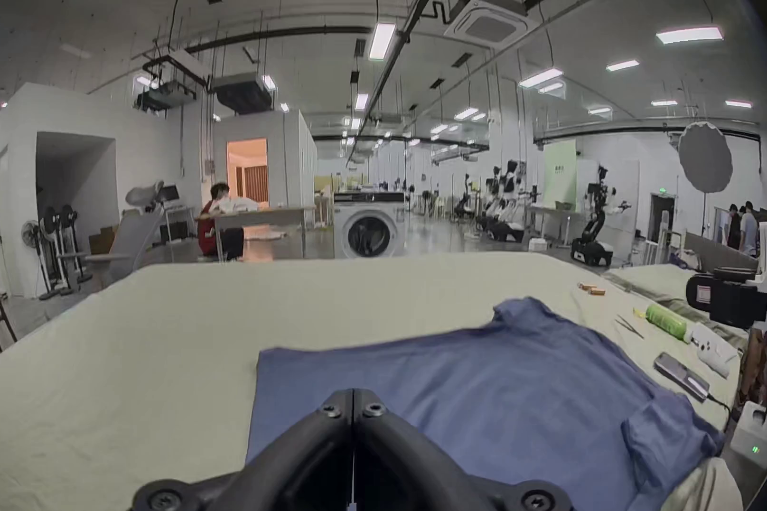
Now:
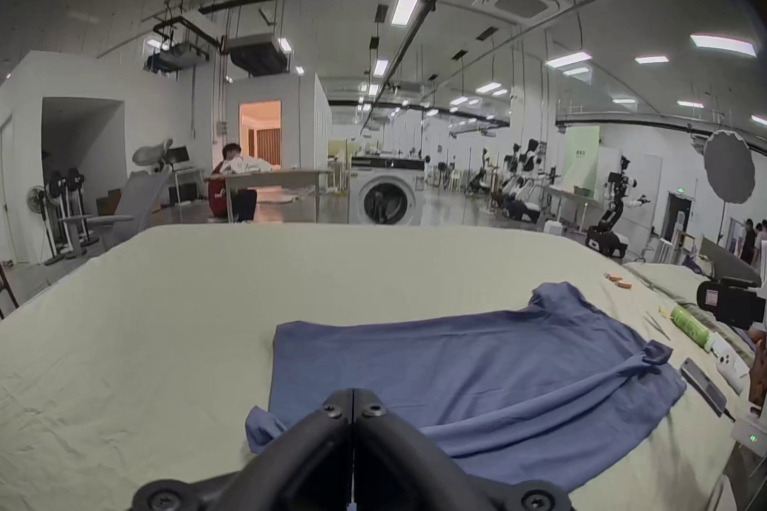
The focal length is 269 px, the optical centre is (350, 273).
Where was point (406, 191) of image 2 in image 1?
[387, 223]
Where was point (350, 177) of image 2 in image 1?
[334, 213]
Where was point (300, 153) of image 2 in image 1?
[287, 189]
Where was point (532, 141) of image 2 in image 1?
[511, 162]
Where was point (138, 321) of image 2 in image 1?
[139, 351]
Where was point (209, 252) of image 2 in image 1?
[200, 290]
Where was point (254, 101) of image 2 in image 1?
[240, 139]
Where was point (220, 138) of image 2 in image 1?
[209, 177]
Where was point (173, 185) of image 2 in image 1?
[164, 223]
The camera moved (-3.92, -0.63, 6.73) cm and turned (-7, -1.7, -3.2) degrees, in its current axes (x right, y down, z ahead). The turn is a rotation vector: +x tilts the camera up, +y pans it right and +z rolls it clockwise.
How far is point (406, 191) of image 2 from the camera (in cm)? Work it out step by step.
Match in image 1: (387, 223)
Lens distortion: small
Corrected for the turn = (387, 223) rotated by (7, 1.7, 3.2) degrees = (400, 190)
Shift in x = 400 - 406 = -6 px, too small to triangulate
Depth by eye ≈ 202.1 cm
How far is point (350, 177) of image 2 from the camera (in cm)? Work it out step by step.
Match in image 1: (334, 213)
Lens distortion: small
Corrected for the turn = (334, 213) rotated by (7, 1.7, 3.2) degrees = (346, 177)
Shift in x = 346 - 350 = -4 px, too small to triangulate
Depth by eye ≈ 197.5 cm
